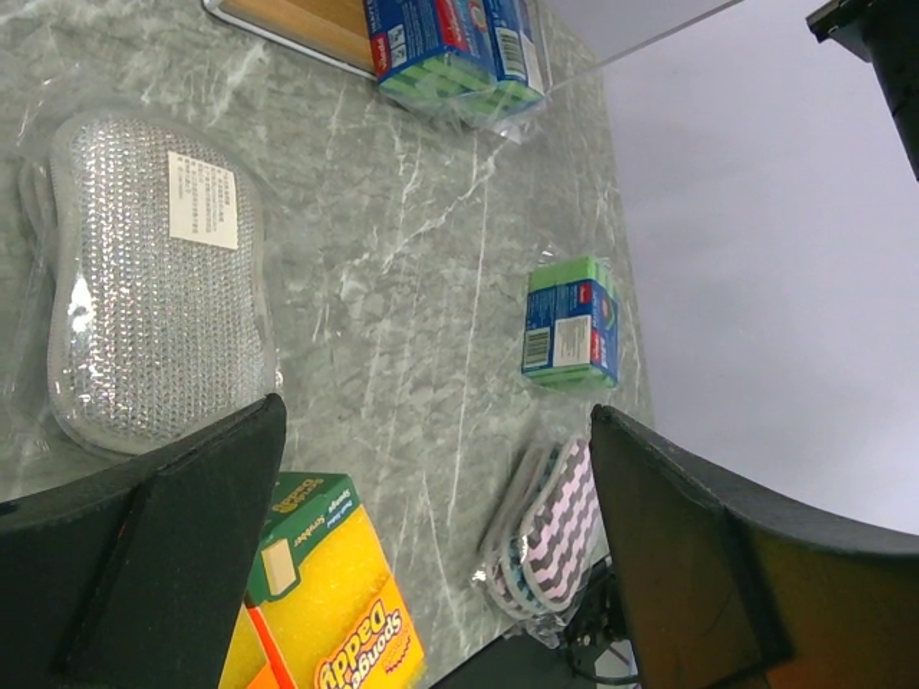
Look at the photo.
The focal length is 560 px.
[request] How far away is the orange-yellow pack from the hand's fingertips? Tell me briefly.
[reply] Close to 16.5 centimetres.
